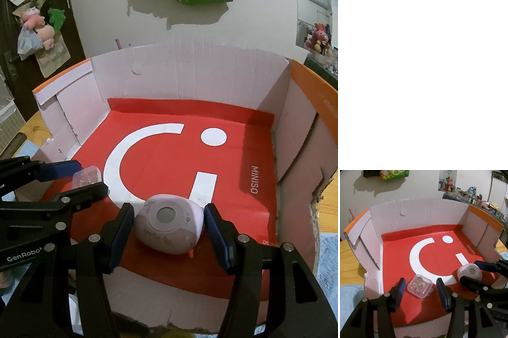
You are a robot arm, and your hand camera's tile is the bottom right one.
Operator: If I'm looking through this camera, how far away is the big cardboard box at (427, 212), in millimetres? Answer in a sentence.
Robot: The depth of the big cardboard box at (427, 212) is 188 millimetres.
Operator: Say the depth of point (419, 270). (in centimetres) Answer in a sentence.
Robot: Point (419, 270) is at a depth of 15.3 centimetres.
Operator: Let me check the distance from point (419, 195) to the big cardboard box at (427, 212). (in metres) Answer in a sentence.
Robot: Between point (419, 195) and the big cardboard box at (427, 212), the distance is 1.146 metres.
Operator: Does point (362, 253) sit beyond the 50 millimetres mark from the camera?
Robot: yes
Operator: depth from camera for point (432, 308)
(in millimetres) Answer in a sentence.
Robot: In this image, the depth of point (432, 308) is roughly 104 millimetres.
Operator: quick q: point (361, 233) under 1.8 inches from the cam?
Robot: no
